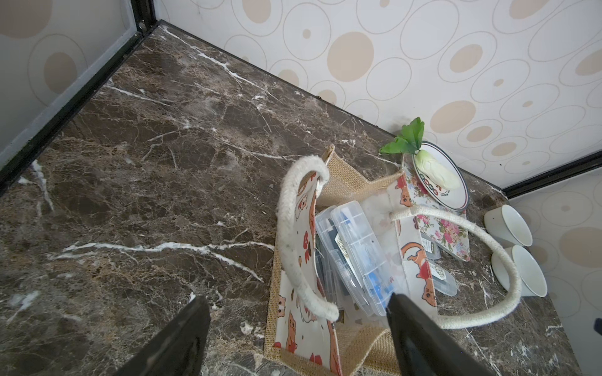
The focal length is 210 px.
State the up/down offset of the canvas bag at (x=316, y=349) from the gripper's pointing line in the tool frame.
down by 4.6 inches
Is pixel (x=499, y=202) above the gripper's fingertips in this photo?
yes
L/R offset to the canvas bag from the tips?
right by 0.6 inches
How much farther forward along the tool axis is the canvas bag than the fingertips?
1.8 inches
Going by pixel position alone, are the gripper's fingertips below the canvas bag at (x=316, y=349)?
no
